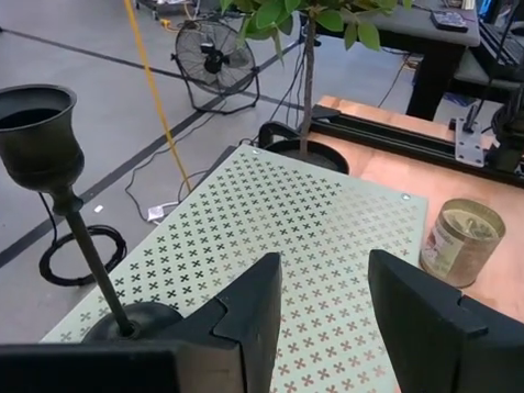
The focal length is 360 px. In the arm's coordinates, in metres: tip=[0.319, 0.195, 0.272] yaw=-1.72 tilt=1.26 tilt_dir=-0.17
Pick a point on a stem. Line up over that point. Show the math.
Stem: at (312, 21)
Where the gripper would land: below the picture
Offset right in the picture: about 0.009 m
Offset up in the picture: about 0.303 m
Picture right, in the arm's axes = (cos(yaw), sin(yaw)) = (cos(-1.72), sin(-1.72)) = (-0.149, -0.989)
Picture up, in the arm's axes = (-sin(yaw), cos(yaw)) = (0.989, -0.149)
Move = offset right * picture right + offset up * picture up = 0.009 * (-0.149, -0.989) + 0.303 * (0.989, -0.149) = (0.298, -0.054) m
New position = tip + move = (0.319, 0.195) + (0.298, -0.054) = (0.617, 0.141) m
Distance to move = sqrt(0.298^2 + (-0.054)^2) = 0.303 m
Lined up already (within 0.02 m)? 0.303 >= 0.02, so no
